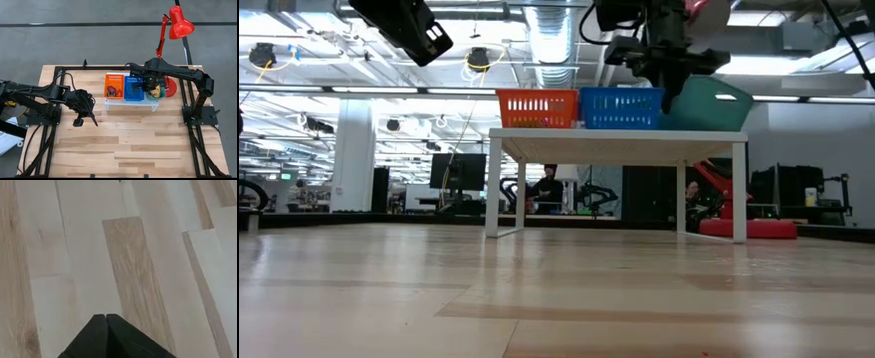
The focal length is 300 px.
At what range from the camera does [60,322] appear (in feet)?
0.95

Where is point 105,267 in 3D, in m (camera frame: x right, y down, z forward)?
(-0.015, -0.001, 0.321)

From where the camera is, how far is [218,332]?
332 mm

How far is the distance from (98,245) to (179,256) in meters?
0.09

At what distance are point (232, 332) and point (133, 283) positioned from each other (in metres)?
0.12

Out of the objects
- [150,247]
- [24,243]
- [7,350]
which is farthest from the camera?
[150,247]

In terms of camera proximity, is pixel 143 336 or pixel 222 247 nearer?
pixel 143 336

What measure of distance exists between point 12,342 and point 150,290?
0.495 feet

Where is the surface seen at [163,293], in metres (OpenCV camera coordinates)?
(0.047, 0.026, 0.329)

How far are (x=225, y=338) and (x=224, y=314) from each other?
1.06 inches

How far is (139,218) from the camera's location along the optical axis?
351 millimetres

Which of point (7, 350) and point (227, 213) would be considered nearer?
point (7, 350)

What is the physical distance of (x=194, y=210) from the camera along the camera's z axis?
375 mm

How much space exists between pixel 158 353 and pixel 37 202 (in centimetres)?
28.4

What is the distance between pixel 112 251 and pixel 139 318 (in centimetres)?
7.7

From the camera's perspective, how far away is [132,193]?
14.15 inches

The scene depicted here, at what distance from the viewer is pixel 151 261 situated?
1.106 feet

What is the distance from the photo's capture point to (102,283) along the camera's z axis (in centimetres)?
31.5

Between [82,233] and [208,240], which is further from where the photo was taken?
[208,240]

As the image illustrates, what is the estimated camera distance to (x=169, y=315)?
0.32 metres

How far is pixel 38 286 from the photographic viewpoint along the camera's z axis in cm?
29.5

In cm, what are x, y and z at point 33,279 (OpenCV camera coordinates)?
(-8.6, 1.1, 29.6)

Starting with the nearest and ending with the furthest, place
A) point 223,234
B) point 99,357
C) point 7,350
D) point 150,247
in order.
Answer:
point 99,357 < point 7,350 < point 150,247 < point 223,234
